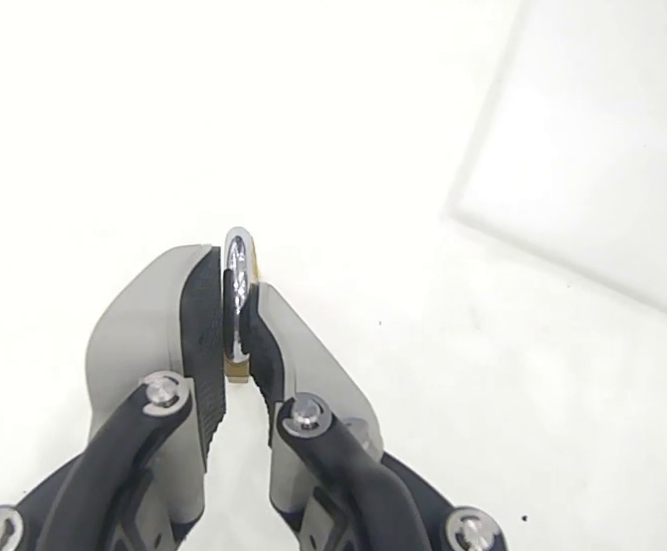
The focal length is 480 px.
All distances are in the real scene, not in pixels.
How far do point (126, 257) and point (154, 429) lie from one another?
4.37 inches

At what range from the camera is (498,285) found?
0.19m

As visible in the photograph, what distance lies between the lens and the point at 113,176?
18.0 centimetres

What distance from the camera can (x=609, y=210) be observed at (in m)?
0.21

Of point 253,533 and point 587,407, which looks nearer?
point 253,533

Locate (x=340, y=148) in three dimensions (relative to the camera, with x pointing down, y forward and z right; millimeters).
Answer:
(-51, 197, 2)

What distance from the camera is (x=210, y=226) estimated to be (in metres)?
0.18

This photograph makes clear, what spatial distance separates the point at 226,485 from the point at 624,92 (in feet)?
0.74

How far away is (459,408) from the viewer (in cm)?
18.2

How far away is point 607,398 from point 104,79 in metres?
0.23

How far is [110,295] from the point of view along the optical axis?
170 mm

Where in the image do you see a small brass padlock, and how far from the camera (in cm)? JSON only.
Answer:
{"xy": [239, 265], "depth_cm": 12.4}

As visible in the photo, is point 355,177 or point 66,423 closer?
point 66,423

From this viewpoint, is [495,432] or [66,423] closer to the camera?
[66,423]

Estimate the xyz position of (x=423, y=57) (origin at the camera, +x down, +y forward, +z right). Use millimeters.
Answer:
(-90, 211, 37)

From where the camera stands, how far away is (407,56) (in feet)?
0.69

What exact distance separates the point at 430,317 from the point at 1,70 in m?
0.20

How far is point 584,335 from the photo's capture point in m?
0.20
